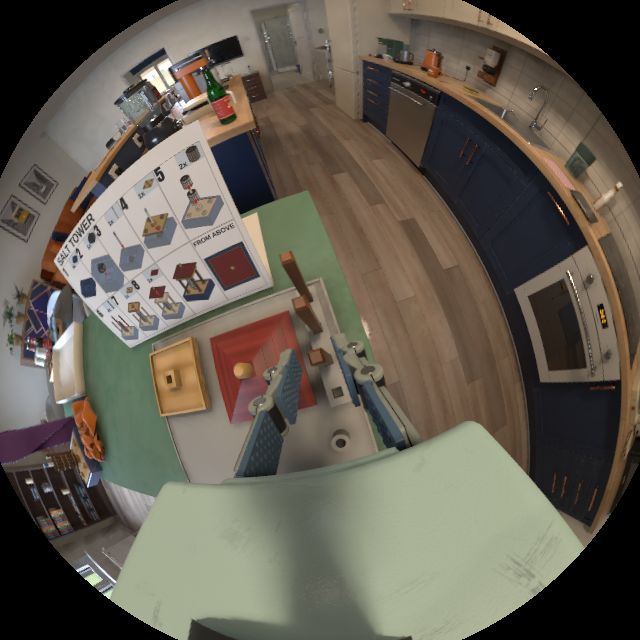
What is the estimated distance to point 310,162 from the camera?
1.551 metres

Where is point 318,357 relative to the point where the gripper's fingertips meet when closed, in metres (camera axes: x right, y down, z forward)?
(0.001, -0.004, 0.007)

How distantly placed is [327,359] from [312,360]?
36 mm

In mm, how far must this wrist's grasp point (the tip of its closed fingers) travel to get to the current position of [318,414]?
181

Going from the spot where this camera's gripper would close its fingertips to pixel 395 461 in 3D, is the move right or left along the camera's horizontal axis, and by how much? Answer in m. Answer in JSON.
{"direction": "right", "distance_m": 0.019}

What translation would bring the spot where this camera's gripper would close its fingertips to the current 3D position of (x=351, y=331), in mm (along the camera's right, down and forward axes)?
(54, -17, 172)

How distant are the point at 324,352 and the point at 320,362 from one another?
0.076 ft

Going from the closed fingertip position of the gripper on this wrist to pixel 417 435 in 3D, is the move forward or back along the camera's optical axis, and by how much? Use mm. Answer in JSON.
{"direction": "back", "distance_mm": 102}

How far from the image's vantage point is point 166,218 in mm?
230

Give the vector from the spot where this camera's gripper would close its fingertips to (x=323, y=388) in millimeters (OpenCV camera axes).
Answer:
(8, 71, 150)

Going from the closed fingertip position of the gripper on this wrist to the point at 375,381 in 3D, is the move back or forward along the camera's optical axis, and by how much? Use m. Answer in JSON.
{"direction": "back", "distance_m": 0.066}

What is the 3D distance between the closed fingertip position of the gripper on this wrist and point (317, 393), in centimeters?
16.9

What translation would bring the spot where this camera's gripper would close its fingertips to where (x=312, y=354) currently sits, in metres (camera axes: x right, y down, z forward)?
(-0.004, -0.007, 0.008)

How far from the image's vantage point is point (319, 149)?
62.64 inches

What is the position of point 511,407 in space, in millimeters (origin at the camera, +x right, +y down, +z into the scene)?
(1347, 615, 955)

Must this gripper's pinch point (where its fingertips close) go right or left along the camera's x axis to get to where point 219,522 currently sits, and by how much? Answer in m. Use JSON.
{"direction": "left", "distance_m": 0.020}

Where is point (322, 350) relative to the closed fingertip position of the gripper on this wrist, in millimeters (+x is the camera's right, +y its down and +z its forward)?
(5, -9, 13)

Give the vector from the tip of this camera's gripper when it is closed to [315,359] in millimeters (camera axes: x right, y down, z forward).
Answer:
(-1, -3, 7)

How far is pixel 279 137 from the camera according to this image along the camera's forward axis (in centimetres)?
172.6
